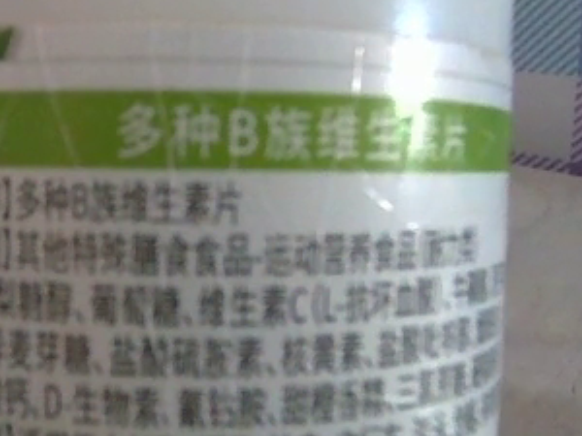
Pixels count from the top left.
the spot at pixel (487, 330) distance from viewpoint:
2.3 inches
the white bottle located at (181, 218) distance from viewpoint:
1.7 inches
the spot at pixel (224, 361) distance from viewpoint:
1.8 inches
